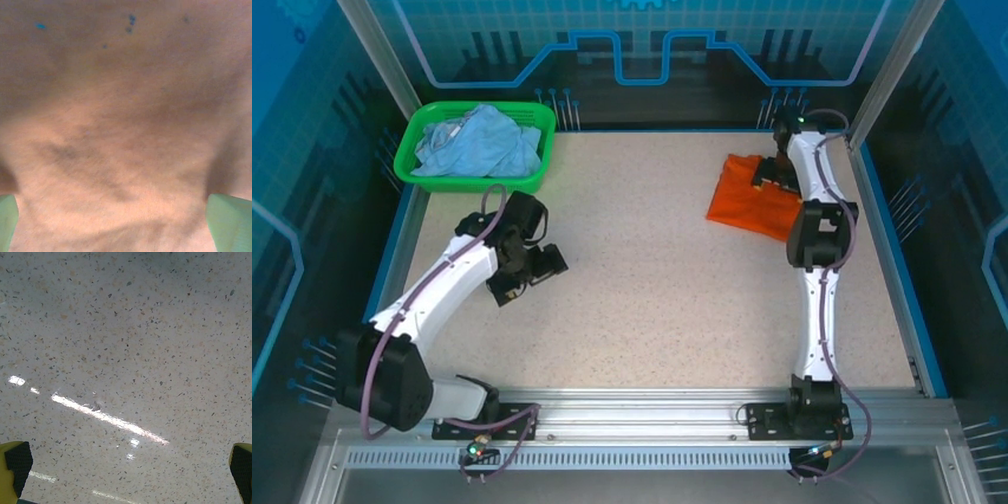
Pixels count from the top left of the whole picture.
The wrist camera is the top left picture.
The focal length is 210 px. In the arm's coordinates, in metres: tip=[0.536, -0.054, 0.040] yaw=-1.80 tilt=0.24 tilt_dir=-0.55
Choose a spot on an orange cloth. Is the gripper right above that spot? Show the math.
Orange cloth: at (112, 131)
Going straight down, the gripper lands at: (109, 195)
Offset right in the image ≈ 0.002 m
Offset up in the image ≈ 0.032 m
Image right, in the arm's axes = (cos(yaw), sin(yaw)) = (cos(-1.80), sin(-1.80)) = (-0.227, -0.974)
Image up, in the arm's axes = (-sin(yaw), cos(yaw)) = (0.974, -0.227)
Move = offset right * image right + offset up * image up = 0.002 * (-0.227, -0.974) + 0.032 * (0.974, -0.227) = (0.031, -0.009) m
Target = tip + move = (0.536, -0.054) + (0.031, -0.009) = (0.567, -0.063) m
Distance to move = sqrt(0.031^2 + (-0.009)^2) = 0.032 m
Lined up (within 0.02 m)? 0.032 >= 0.02, so no
